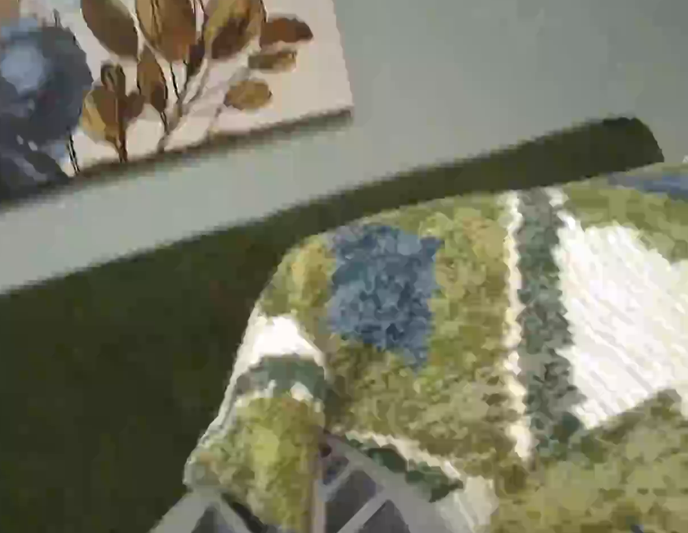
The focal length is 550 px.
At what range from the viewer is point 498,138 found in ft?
3.31

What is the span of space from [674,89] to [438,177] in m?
0.85

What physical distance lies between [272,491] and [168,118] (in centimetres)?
77.1

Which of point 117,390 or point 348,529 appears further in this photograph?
point 117,390

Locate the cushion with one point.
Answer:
(674, 442)

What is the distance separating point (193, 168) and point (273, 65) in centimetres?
19.7

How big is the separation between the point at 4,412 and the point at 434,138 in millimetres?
779

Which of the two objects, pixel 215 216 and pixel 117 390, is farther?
pixel 215 216

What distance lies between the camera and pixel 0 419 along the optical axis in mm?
421

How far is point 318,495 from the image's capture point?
3.72 inches

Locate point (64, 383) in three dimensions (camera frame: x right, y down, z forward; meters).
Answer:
(-0.239, 0.100, 0.442)

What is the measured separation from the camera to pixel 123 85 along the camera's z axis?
29.59 inches

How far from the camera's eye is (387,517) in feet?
0.29

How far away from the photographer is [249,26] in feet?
2.64

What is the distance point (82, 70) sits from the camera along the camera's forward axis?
72.9cm

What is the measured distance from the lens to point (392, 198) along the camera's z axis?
1.955 feet

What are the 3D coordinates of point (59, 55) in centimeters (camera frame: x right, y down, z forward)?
(-38.9, -29.7, 71.5)

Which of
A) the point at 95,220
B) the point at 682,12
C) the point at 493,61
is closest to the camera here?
the point at 95,220
